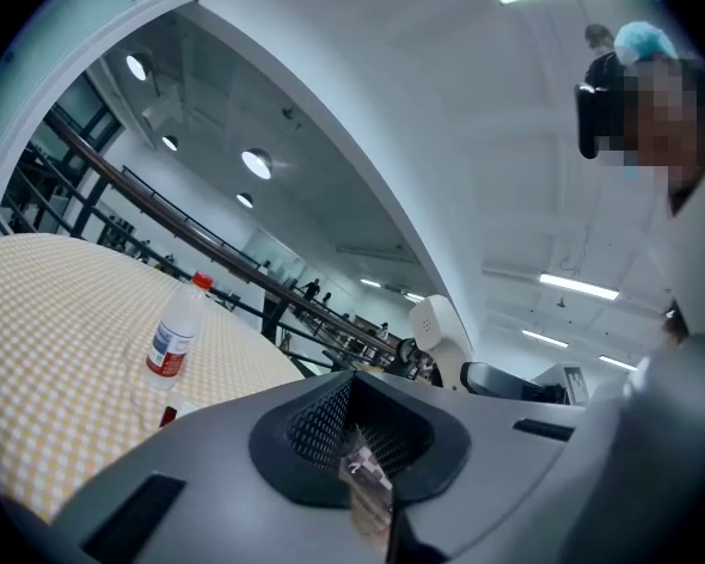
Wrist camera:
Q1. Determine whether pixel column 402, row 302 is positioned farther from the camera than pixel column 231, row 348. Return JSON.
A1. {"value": true}

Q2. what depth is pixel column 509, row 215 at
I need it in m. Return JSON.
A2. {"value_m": 2.29}

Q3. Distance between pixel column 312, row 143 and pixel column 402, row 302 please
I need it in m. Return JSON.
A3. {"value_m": 5.16}

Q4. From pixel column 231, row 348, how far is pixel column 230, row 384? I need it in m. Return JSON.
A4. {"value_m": 0.19}

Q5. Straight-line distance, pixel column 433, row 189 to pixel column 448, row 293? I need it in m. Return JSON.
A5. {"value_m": 1.55}

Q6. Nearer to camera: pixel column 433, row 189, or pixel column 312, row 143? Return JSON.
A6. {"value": "pixel column 433, row 189"}

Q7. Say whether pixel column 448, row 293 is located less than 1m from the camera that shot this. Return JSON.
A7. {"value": false}

